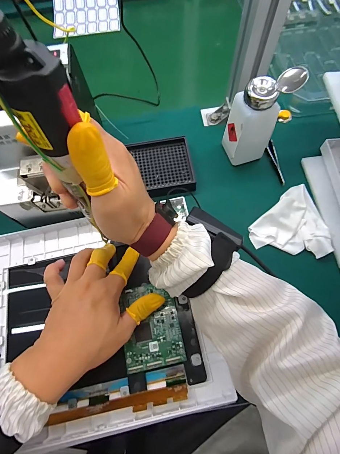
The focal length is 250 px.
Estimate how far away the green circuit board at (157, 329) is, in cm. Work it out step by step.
Opposite edges: (142, 284), (159, 368)
Physical size: about 10.5 cm
Apparent size = sqrt((159 - 142)^2 + (368 - 284)^2) = 86 px
Distance from the camera = focal length * physical size / apparent size = 250 * 10.5 / 86 = 30.5 cm
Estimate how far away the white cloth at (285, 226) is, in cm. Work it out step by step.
Opposite edges: (287, 189), (324, 256)
Physical size: about 11.0 cm
Apparent size = sqrt((324 - 287)^2 + (256 - 189)^2) = 77 px
Distance from the camera = focal length * physical size / apparent size = 250 * 11.0 / 77 = 35.7 cm
